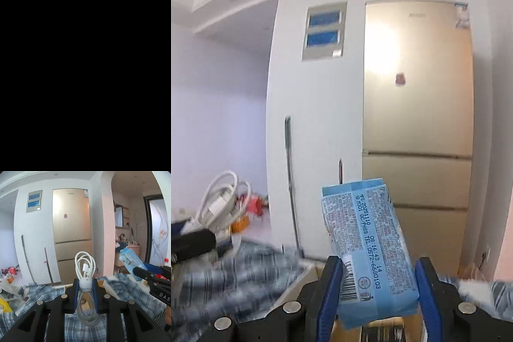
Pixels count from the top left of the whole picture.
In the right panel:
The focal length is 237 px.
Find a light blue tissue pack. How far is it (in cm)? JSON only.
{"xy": [367, 241], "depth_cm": 11.7}
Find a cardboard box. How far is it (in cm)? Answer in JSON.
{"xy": [377, 333], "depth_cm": 29.6}
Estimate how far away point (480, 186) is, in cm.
155.8
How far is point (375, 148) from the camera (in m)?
1.092
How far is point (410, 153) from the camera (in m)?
1.066
